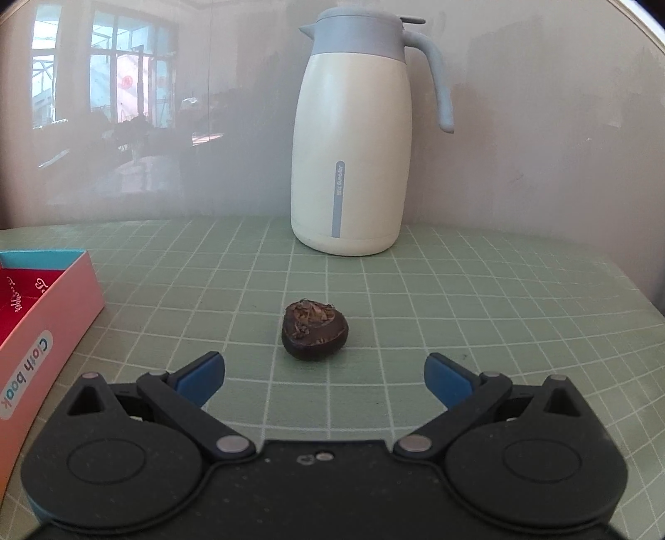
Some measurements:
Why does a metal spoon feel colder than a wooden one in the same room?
Metal conducts heat away from your hand faster than wood does.
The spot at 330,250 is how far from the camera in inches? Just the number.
12.7
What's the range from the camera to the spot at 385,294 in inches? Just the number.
10.8
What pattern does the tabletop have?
A grid of pale lines
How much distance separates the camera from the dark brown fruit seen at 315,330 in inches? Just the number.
7.7
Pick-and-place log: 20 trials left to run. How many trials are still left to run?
There are 20 trials left to run.
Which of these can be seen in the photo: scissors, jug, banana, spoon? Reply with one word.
Jug
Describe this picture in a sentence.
A black gripper with blue pads faces a small dark brown round object on a green surface, with a cream jug behind it and a pink box to the left.
